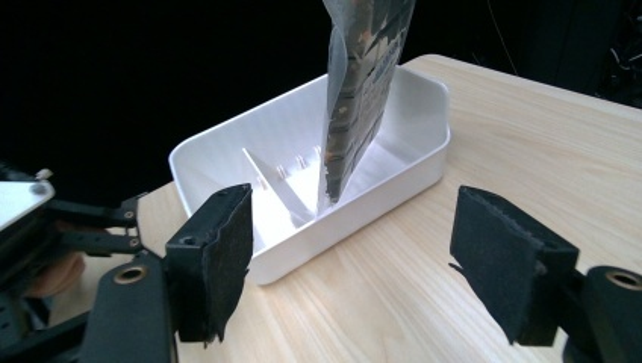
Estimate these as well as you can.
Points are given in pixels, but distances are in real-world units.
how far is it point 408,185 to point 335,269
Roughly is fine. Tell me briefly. Somewhere around 10 cm.
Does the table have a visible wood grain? Yes, it does.
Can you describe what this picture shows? A clear plastic package with dark contents stands upright in a white bin on a light wooden table, with black gripper fingers in the foreground.
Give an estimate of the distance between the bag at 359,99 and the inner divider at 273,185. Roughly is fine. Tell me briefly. approx 15 cm
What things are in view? White bin, clear plastic package, wooden table, black gripper fingers
